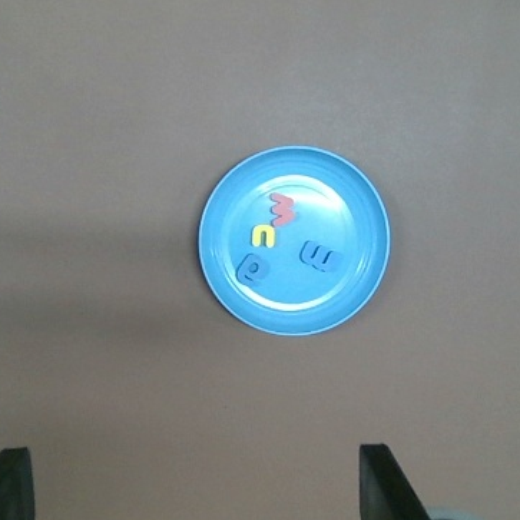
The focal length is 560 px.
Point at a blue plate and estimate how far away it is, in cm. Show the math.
Location: (295, 227)
Edge pixels: (199, 240), (388, 240)
Size in pixels = 388 − 199 = 189 px
Real size ≈ 19.6 cm
Depth = focal length × real size ÷ size in pixels = 560 × 19.6 ÷ 189 = 58.1 cm
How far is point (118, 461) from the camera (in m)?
0.627
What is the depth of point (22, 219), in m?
0.596
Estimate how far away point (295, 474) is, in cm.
62.7
